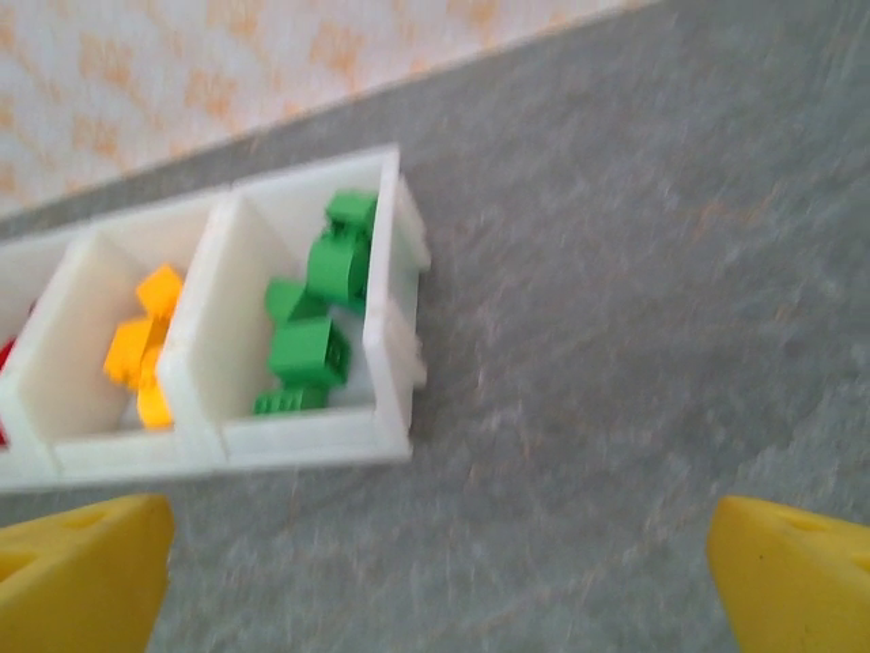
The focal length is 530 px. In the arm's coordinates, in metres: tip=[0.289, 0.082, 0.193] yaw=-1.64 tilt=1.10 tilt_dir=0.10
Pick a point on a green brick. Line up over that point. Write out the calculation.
Green brick: pixel (301, 397)
Where the gripper would land: (571, 625)
Error right in the picture: about -0.132 m
Error up in the picture: about 0.116 m
Picture right, in the arm's axes = (cos(yaw), sin(yaw)) = (cos(-1.64), sin(-1.64)) = (-0.069, -0.998)
Picture up, in the arm's axes = (-sin(yaw), cos(yaw)) = (0.998, -0.069)
Move = error right * picture right + error up * picture up = -0.132 * (-0.069, -0.998) + 0.116 * (0.998, -0.069) = (0.125, 0.124) m
Goal = tip + move = (0.289, 0.082) + (0.125, 0.124) = (0.414, 0.206) m
Length of the move = sqrt(0.125^2 + 0.124^2) = 0.176 m
Lined up to begin with (within 0.02 m)? 0.176 >= 0.02, so no
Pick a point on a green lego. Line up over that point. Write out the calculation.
Green lego: pixel (309, 353)
Where the gripper would land: (571, 625)
Error right in the picture: about -0.126 m
Error up in the picture: about 0.141 m
Picture right, in the arm's axes = (cos(yaw), sin(yaw)) = (cos(-1.64), sin(-1.64)) = (-0.069, -0.998)
Picture up, in the arm's axes = (-sin(yaw), cos(yaw)) = (0.998, -0.069)
Move = error right * picture right + error up * picture up = -0.126 * (-0.069, -0.998) + 0.141 * (0.998, -0.069) = (0.149, 0.116) m
Goal = tip + move = (0.289, 0.082) + (0.149, 0.116) = (0.438, 0.198) m
Length of the move = sqrt(0.149^2 + 0.116^2) = 0.189 m
Lined up to begin with (within 0.02 m)? 0.189 >= 0.02, so no
